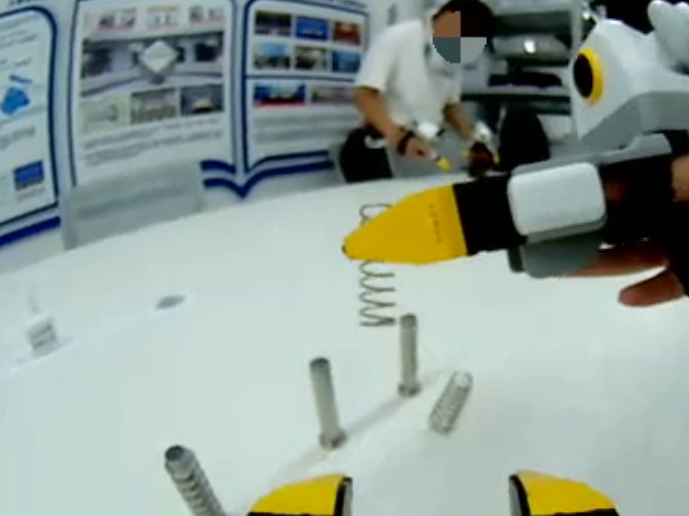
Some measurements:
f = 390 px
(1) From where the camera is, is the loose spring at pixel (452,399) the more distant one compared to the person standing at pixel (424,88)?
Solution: No.
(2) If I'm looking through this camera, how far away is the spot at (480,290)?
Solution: Approx. 42cm.
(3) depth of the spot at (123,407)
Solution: Approx. 26cm.
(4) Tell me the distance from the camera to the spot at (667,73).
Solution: Approx. 10cm.
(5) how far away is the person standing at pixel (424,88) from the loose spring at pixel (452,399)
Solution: Approx. 145cm.
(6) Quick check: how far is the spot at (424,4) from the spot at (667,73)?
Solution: Approx. 347cm.
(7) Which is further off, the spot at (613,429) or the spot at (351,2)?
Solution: The spot at (351,2).
